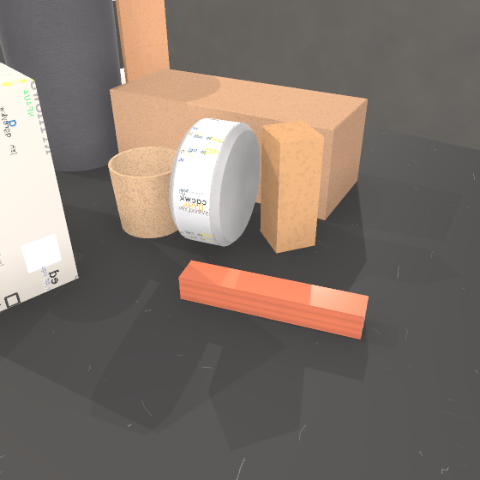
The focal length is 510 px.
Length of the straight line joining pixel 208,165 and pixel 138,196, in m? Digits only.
0.067
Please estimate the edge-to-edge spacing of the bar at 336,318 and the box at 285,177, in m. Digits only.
0.047
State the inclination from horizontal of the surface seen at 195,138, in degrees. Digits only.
25
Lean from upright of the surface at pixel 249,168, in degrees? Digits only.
0
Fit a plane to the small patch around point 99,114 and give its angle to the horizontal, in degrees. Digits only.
88
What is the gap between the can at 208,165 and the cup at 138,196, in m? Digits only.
0.011
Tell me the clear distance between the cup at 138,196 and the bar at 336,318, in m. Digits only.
0.059
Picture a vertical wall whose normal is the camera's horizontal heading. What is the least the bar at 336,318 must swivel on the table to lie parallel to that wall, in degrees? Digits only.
19
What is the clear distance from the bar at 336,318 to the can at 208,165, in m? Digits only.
0.021
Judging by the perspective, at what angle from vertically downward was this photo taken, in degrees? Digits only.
57
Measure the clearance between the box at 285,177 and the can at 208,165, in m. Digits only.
0.010
